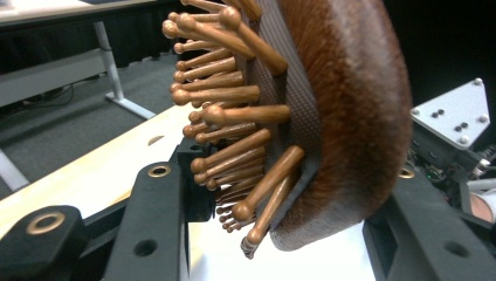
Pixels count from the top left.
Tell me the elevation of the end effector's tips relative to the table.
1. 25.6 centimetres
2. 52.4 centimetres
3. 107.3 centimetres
1.
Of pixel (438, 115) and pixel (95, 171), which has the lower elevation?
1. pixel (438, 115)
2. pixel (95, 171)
2.
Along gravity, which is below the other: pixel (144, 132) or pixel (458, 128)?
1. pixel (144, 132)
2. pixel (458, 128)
1.
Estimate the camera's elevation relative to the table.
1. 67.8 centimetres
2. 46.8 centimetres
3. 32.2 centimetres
3.
